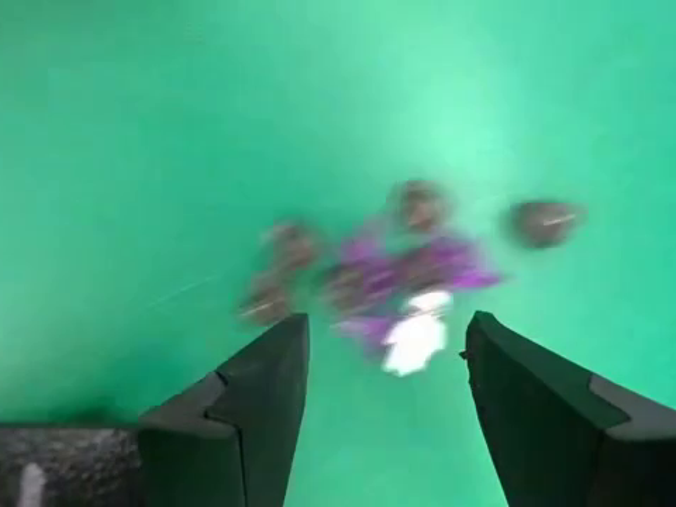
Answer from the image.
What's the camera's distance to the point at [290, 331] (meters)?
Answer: 0.093 m
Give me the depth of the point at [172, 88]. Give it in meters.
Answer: 0.197 m
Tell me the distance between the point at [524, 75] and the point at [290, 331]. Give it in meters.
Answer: 0.162 m
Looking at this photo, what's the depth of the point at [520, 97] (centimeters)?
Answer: 19.3 cm
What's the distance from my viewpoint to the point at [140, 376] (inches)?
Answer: 8.1 in
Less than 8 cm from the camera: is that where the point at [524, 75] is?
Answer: No
